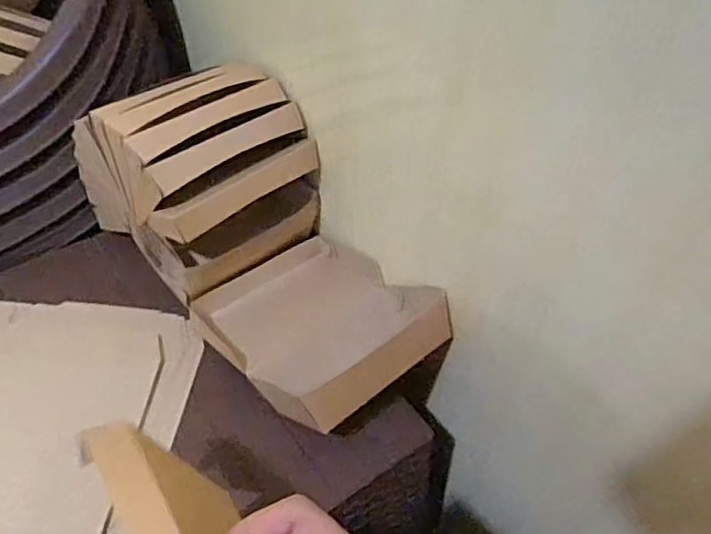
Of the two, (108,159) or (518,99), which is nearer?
(518,99)

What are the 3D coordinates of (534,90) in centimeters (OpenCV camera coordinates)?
(11.9, -11.7, 42.0)

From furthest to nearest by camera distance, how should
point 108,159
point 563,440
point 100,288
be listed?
point 100,288 → point 108,159 → point 563,440

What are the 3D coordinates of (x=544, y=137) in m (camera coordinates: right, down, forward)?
(0.129, -0.088, 0.431)

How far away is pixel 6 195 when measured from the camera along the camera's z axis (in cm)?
72.5

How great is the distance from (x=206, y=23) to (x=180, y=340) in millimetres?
412

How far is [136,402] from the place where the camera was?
2.012 ft

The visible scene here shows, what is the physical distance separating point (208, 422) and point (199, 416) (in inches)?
0.45

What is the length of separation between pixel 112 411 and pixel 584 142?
18.77 inches

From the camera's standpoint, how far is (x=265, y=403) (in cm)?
61.2

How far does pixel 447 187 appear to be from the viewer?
0.542m

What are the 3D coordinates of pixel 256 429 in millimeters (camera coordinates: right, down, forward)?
(-94, 154, 605)

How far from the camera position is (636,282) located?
41.9cm

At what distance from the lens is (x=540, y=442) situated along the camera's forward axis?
598 millimetres

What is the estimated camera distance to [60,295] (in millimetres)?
784

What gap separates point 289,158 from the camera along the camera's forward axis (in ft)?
2.222

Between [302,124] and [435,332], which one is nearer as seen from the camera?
[435,332]

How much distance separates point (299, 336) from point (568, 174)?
385mm

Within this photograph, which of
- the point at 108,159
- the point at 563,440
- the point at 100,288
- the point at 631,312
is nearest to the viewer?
the point at 631,312

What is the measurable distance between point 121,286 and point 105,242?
5.9cm

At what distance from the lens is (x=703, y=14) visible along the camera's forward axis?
0.987ft

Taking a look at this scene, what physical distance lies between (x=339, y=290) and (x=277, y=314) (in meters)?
0.079

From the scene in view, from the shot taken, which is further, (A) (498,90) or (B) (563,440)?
(B) (563,440)
